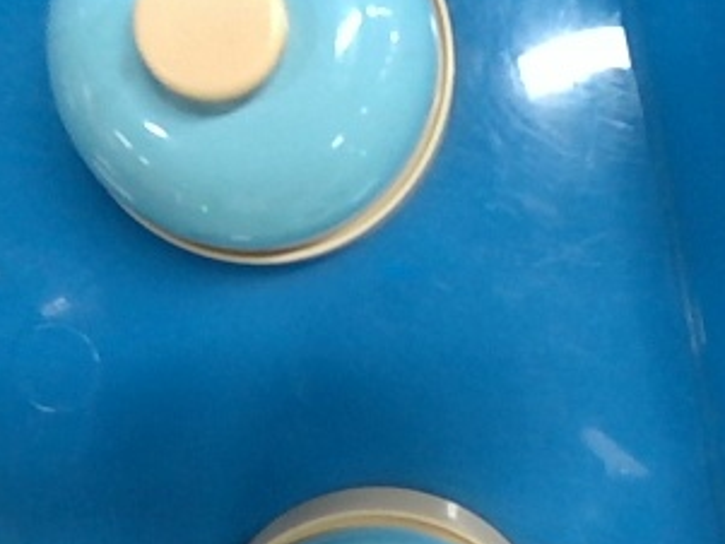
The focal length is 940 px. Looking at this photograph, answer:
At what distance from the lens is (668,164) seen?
16.1 cm

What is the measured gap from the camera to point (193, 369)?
17.1cm

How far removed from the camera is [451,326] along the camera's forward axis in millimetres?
167

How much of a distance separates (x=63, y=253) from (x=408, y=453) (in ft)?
0.23

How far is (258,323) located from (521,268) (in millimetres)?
48

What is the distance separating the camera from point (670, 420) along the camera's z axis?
0.16 meters

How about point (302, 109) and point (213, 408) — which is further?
point (213, 408)

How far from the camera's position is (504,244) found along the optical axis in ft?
0.54

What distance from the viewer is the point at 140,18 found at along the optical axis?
12.5cm

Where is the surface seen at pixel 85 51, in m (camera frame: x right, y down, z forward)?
(-0.038, -0.030, 0.135)

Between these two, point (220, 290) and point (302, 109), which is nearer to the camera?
point (302, 109)

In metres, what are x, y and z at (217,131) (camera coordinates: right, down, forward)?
(-0.019, -0.019, 0.130)

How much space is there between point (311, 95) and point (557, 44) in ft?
0.18

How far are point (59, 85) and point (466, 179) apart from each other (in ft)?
0.22

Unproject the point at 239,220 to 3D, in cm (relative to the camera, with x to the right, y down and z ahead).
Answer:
(-1.8, -0.7, 13.8)

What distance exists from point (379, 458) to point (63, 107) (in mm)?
79

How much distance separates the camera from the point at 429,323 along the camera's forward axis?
167mm

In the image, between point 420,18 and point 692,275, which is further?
point 692,275

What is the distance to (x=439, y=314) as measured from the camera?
16.7cm

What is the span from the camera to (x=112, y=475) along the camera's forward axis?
0.17 meters

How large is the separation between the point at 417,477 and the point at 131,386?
0.06 metres
